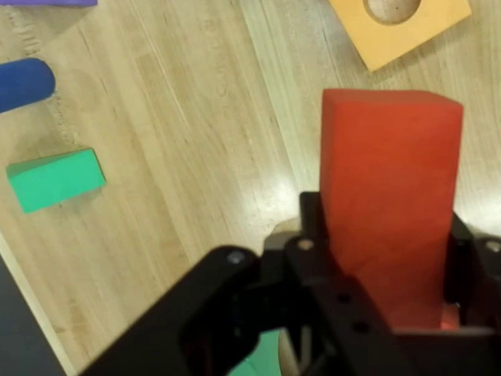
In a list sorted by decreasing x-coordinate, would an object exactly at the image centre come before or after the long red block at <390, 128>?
after
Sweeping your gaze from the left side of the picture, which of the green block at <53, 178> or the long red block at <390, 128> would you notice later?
the long red block
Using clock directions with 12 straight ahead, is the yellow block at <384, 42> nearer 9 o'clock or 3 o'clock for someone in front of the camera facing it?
9 o'clock
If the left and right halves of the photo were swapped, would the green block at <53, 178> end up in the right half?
yes
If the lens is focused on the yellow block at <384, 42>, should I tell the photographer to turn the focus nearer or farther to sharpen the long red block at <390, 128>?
nearer
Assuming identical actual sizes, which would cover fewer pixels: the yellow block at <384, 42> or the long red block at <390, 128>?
the yellow block
